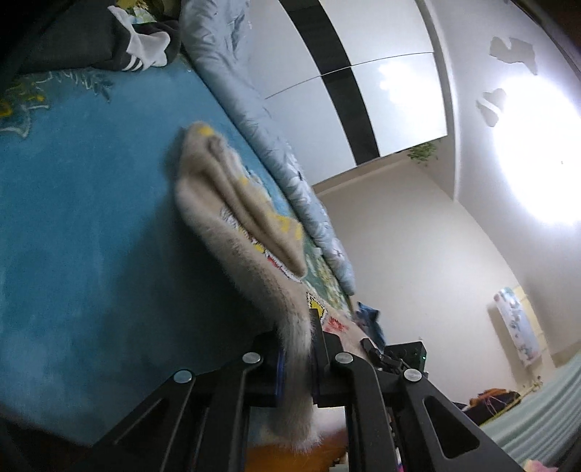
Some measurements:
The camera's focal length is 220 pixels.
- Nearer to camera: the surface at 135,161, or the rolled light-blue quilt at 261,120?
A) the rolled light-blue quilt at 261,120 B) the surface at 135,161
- B
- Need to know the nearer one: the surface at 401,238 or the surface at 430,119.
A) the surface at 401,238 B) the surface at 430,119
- B
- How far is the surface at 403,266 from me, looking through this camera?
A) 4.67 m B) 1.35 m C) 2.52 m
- C
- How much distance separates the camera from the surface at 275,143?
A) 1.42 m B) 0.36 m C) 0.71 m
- C
